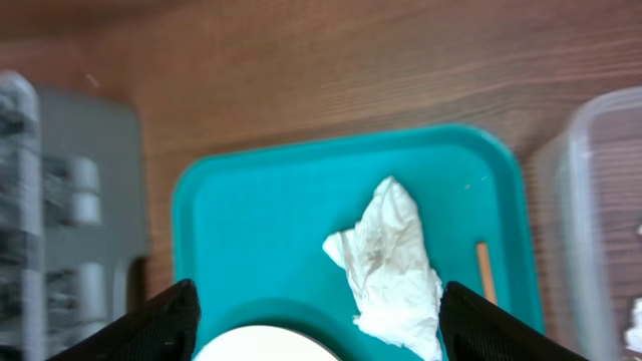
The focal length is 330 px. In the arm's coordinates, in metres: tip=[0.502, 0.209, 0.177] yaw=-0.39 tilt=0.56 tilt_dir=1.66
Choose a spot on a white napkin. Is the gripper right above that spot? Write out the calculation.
White napkin: pixel (377, 250)
Going straight down, the gripper lands at: (376, 237)
Gap right in the picture ≈ 0.000 m
Gap up in the picture ≈ -0.010 m
Picture right, in the arm's axes = (cos(yaw), sin(yaw)) = (cos(-0.39), sin(-0.39)) = (0.925, -0.380)
Picture up, in the arm's axes = (-sin(yaw), cos(yaw)) = (0.380, 0.925)
Move = gap right × picture right + gap up × picture up = 0.000 × (0.925, -0.380) + (-0.010) × (0.380, 0.925) = (-0.004, -0.009) m
Goal = tip + move = (0.502, 0.209) + (-0.004, -0.009) = (0.498, 0.200) m
Length of the move = √((-0.004)² + (-0.009)²) = 0.010 m
Lined up (within 0.02 m)? 0.010 < 0.02, so yes
